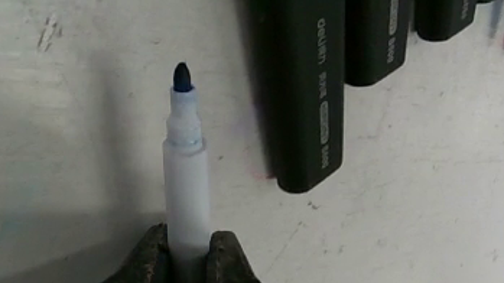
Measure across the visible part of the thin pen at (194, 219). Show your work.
Actual size ≈ 1.0 cm
Endpoints: (166, 221), (210, 219)
Size in the image = sqrt((210 - 166)^2 + (221 - 219)^2) = 44 px
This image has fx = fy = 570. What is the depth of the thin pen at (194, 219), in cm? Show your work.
Depth = focal length * actual size / size in the image = 570 * 1.0 / 44 = 13.0 cm
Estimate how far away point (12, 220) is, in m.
0.12
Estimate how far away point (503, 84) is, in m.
0.25
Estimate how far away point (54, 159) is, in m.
0.12
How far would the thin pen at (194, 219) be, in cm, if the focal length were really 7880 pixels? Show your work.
Depth = focal length * actual size / size in the image = 7880 * 1.0 / 44 = 179.1 cm
